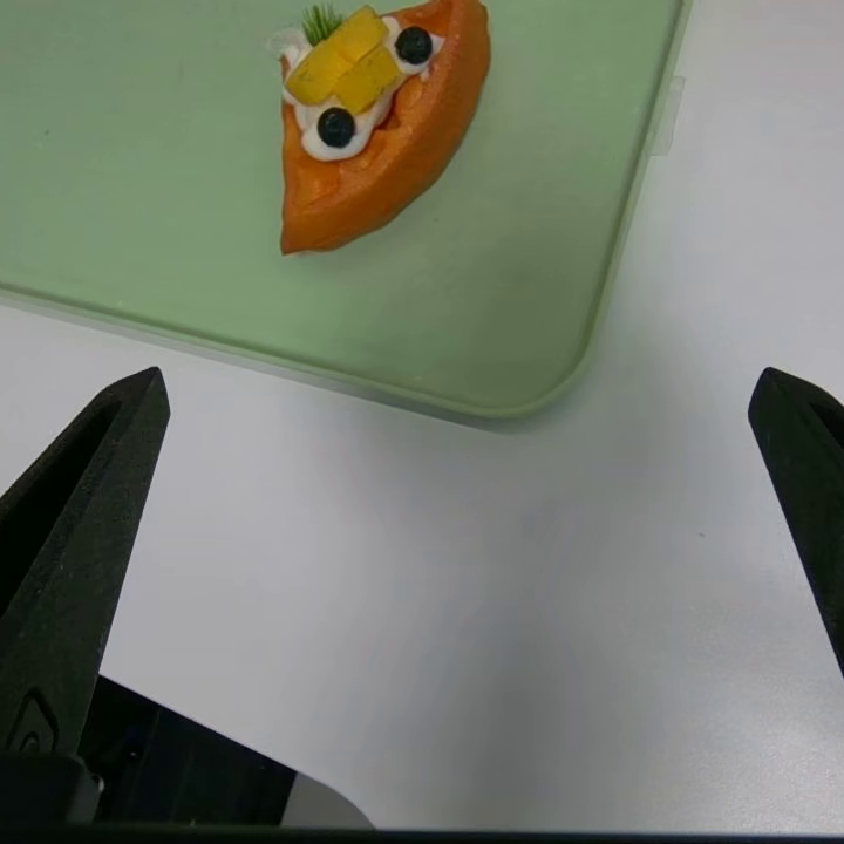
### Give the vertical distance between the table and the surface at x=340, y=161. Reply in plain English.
Measured up from the table, the surface at x=340, y=161 is at 1.5 inches.

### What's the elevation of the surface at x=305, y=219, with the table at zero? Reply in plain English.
The surface at x=305, y=219 is 1.3 inches above the table.

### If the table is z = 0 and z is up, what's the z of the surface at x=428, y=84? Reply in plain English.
Relative to the table, the height of the surface at x=428, y=84 is 1.4 inches.

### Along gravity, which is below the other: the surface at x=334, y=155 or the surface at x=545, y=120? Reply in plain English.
The one that's lower is the surface at x=545, y=120.

